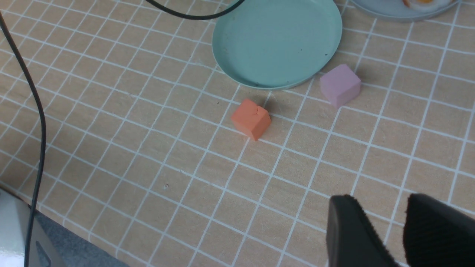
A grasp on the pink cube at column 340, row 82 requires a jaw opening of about 4.5 centimeters.
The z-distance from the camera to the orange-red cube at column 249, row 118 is 42.8 centimeters.
